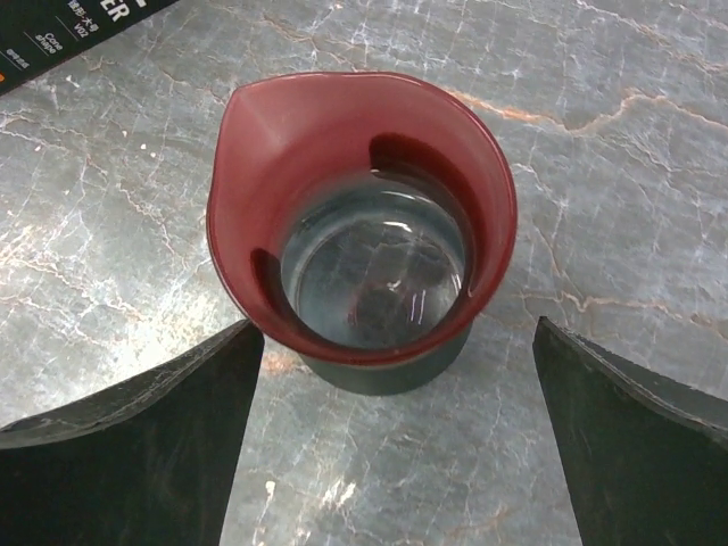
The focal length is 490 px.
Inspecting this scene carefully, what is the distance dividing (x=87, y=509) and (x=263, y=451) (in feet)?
0.55

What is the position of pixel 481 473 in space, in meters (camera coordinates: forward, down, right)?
(0.221, 0.092, 0.054)

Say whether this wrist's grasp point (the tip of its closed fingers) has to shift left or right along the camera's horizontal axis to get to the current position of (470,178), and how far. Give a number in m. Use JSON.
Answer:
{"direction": "right", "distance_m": 0.020}

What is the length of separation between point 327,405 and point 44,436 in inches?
6.64

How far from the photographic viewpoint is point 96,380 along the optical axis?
242 mm

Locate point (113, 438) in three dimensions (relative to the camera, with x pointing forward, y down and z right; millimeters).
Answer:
(77, 25, -38)

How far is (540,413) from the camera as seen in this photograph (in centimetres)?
22.5

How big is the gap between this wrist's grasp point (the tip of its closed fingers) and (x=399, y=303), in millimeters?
92

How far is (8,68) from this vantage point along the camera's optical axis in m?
0.27

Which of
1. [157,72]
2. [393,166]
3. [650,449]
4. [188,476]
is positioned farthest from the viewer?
[157,72]

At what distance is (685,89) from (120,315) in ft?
1.06

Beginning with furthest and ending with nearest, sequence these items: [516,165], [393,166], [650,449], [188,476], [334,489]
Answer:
[516,165], [334,489], [393,166], [188,476], [650,449]

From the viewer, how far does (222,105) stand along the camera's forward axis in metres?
0.27

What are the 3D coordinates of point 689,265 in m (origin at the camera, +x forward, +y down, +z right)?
(0.235, -0.004, 0.166)

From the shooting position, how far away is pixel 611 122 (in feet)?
0.84

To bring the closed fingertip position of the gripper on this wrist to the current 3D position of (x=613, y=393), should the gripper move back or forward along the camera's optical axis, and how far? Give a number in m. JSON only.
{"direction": "back", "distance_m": 0.058}

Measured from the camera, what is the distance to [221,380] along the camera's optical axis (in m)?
0.12

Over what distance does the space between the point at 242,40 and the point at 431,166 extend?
0.19 metres

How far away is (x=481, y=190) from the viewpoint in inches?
5.19

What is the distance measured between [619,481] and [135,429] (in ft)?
0.29

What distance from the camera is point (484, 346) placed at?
0.23 m

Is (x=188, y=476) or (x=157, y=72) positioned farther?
(x=157, y=72)

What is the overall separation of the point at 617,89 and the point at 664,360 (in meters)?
0.15

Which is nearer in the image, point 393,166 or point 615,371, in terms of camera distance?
point 615,371

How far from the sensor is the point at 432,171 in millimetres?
149

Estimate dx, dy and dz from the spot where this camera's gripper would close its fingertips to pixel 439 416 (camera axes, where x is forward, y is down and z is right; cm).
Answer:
(7.9, 5.0, 2.6)

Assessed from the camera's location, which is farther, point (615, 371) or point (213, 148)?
point (213, 148)
